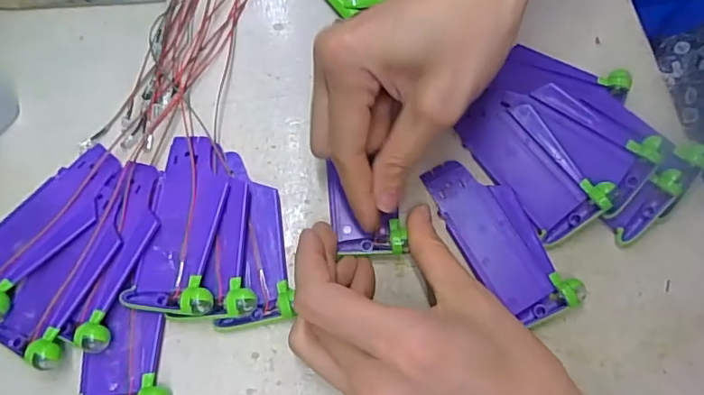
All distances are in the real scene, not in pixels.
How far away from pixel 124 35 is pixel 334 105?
0.159 m

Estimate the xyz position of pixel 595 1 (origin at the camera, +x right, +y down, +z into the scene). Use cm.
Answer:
(14.3, -11.5, 31.2)

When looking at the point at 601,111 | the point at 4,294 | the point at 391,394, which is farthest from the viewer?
the point at 601,111

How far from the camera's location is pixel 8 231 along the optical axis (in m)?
0.263

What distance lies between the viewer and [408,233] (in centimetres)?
25.4

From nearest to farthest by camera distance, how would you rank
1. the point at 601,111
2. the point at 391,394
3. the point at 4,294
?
the point at 391,394 < the point at 4,294 < the point at 601,111

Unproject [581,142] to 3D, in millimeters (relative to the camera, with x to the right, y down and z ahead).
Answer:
(117, -28, 269)

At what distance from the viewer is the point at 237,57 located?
0.299 m

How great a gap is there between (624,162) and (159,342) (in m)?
0.240

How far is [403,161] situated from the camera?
0.235 metres

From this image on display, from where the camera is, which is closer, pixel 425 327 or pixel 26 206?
pixel 425 327

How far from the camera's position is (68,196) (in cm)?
26.7

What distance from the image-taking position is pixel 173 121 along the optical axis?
28.1 cm

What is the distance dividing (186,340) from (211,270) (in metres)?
0.036

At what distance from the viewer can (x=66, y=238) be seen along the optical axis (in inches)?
10.18

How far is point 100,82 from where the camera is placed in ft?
0.967

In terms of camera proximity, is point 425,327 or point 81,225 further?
point 81,225

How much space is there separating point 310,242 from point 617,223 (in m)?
0.156

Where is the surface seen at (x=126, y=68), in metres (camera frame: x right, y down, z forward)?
(-0.126, -0.072, 0.297)

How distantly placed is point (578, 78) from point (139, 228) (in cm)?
24.3

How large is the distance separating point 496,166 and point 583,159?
42 mm

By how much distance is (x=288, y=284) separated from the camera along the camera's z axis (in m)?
0.255

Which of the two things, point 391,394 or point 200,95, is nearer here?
point 391,394
